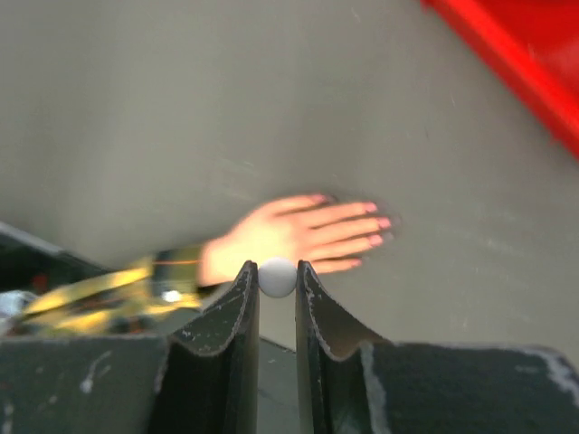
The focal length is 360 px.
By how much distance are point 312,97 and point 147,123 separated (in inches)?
9.02

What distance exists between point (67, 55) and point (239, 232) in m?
0.401

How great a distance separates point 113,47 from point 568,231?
58.5 cm

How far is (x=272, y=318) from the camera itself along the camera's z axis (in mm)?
412

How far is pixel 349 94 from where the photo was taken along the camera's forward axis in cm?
38.2

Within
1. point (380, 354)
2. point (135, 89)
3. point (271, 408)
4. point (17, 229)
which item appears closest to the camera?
point (380, 354)

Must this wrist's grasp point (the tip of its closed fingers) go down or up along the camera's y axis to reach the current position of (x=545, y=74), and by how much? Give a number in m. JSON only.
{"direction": "up", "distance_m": 0.126}

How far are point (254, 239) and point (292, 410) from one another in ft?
0.662

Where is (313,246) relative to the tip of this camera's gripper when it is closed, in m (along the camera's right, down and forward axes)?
(0.029, 0.007, 0.221)

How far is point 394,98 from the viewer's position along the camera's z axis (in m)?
0.366

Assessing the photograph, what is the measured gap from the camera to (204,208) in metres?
0.442

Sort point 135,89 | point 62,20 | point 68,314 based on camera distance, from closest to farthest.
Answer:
point 68,314 → point 135,89 → point 62,20

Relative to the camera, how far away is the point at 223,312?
9.1cm

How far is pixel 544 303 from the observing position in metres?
0.323

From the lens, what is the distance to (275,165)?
1.345 feet

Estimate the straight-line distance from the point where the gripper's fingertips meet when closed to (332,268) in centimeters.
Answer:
23.2

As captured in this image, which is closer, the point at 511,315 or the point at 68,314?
the point at 511,315

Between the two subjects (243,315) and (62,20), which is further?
(62,20)

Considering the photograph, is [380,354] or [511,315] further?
[511,315]

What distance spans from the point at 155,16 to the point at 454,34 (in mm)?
373

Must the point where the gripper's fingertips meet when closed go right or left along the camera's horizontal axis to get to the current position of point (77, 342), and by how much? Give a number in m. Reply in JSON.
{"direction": "left", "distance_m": 0.017}

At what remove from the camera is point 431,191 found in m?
0.355

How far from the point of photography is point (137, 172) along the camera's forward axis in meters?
0.477

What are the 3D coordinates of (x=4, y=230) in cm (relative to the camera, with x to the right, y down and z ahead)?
(-45.6, 1.6, 55.9)

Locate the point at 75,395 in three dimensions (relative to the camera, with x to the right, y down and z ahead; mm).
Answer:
(-19, 15, 31)

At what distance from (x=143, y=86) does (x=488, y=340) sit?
19.95 inches

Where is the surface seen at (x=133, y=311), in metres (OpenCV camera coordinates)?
(-0.199, 0.117, 0.450)
